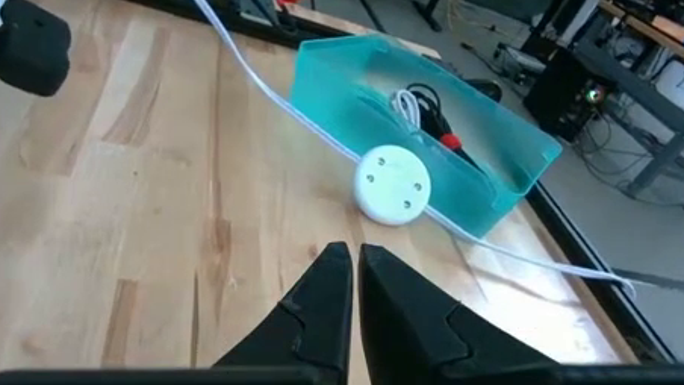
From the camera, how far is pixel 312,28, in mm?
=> approximately 681 mm
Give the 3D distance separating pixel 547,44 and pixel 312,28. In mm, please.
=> approximately 4231 mm
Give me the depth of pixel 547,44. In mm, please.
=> approximately 4352 mm
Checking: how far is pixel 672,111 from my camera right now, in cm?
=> approximately 303.7 cm
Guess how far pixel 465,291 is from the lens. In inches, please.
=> approximately 15.5 in
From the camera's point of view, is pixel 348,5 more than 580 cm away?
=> no
